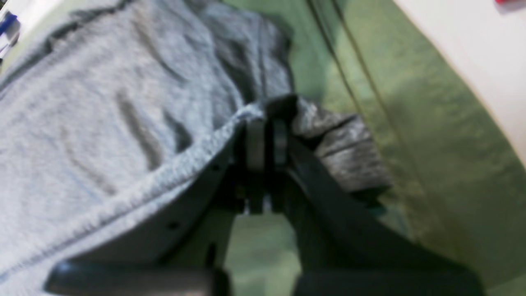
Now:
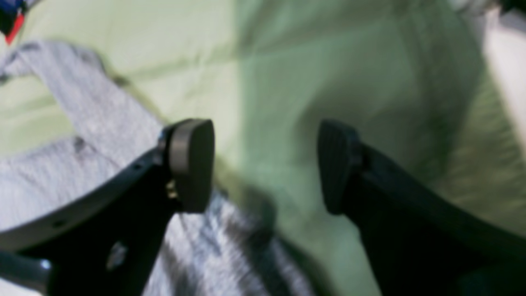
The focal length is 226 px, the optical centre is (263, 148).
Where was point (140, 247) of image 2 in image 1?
on the gripper
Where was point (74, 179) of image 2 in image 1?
[23, 182]
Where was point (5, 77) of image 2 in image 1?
out of view
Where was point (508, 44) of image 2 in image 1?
out of view
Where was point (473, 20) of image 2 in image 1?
out of view
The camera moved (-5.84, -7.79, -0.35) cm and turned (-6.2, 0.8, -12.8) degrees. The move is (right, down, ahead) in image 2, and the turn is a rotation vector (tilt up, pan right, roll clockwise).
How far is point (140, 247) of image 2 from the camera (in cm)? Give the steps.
Same point in image 1: it moves with the camera, so can't triangulate
Depth ≈ 7.1 cm
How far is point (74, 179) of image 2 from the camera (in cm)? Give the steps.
Same point in image 1: (23, 182)
Lens distortion: too large to triangulate
Depth ≈ 23.1 cm
